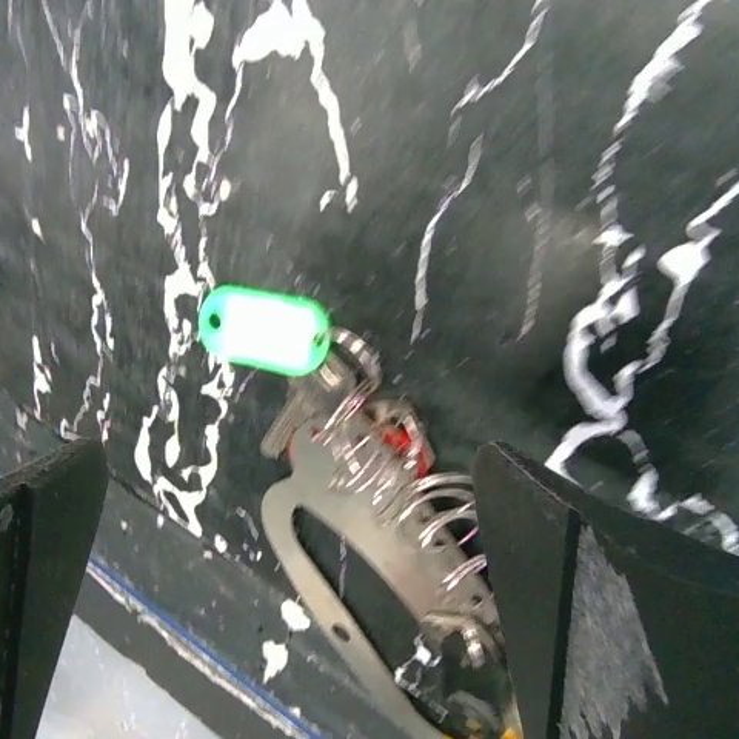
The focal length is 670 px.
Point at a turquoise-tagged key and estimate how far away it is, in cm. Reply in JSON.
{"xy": [264, 330], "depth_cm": 20.2}
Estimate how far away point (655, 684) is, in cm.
7.1
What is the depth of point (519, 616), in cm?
11.8
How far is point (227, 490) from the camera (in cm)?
25.2
